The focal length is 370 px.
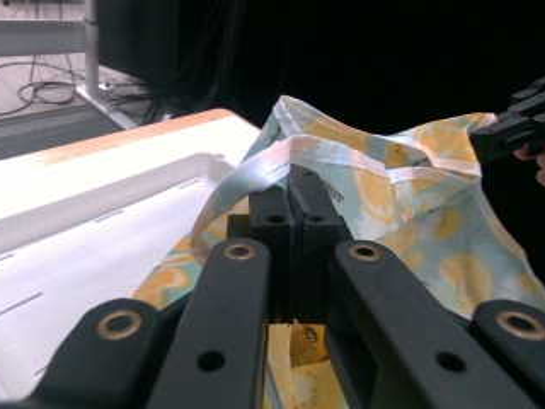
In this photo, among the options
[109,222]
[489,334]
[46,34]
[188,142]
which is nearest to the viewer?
[489,334]

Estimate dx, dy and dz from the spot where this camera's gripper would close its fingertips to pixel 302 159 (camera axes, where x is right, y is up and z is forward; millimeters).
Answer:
(6, 18, 22)

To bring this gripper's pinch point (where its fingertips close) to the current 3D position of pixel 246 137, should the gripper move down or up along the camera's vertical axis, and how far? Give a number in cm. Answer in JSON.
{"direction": "up", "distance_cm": 12.2}

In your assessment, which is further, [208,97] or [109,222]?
[208,97]

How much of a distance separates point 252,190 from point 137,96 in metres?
1.989

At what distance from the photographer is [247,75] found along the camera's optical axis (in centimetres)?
149.2

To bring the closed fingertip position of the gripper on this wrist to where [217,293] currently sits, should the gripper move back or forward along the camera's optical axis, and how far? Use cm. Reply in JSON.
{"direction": "back", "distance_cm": 4.7}

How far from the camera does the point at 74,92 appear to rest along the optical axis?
1.763 metres

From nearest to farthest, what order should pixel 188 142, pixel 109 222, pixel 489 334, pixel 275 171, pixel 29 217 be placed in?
pixel 489 334 < pixel 275 171 < pixel 29 217 < pixel 109 222 < pixel 188 142

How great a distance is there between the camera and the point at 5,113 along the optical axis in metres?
1.487

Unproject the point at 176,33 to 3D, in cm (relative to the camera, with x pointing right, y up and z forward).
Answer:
(-44.1, 78.2, 166.3)

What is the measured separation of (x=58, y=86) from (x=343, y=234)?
2.096 meters

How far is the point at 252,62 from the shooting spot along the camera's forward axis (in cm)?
145.3

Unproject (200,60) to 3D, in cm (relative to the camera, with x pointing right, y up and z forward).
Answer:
(-33.2, 65.7, 166.9)

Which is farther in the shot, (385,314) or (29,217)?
(29,217)

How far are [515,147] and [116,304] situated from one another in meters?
0.289

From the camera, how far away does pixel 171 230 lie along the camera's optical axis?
411 mm

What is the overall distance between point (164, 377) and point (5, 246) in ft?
1.209

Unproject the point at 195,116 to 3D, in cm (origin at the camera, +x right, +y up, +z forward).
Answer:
(-14.2, 16.0, 66.9)

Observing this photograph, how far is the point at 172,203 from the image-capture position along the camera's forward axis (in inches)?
17.62

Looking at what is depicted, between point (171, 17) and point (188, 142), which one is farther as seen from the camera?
point (171, 17)

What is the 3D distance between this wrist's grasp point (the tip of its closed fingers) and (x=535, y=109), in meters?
0.258

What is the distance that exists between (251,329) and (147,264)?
0.335 m

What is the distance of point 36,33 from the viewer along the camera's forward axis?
1.370 meters

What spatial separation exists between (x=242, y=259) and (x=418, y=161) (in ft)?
0.585

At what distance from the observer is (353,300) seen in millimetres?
69

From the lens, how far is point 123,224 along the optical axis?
15.67 inches
